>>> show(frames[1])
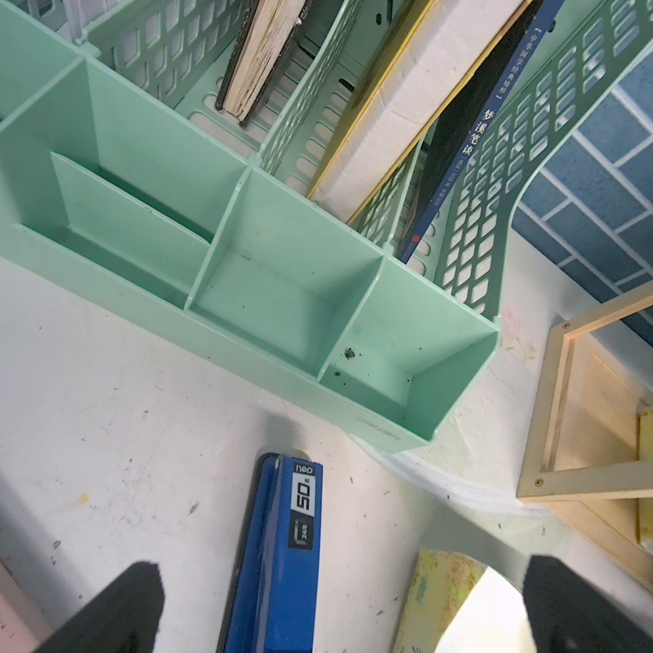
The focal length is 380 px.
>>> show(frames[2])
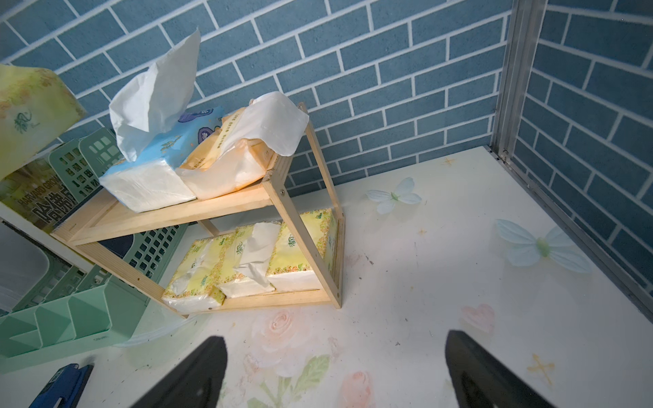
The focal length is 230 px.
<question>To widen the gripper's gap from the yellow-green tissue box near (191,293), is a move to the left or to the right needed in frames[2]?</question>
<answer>Right</answer>
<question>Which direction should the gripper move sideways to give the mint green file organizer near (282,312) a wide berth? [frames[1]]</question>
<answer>Right</answer>
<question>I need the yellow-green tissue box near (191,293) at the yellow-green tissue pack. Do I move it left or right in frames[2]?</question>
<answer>Right</answer>
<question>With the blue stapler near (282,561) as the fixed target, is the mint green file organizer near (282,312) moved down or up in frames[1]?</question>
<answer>Down</answer>
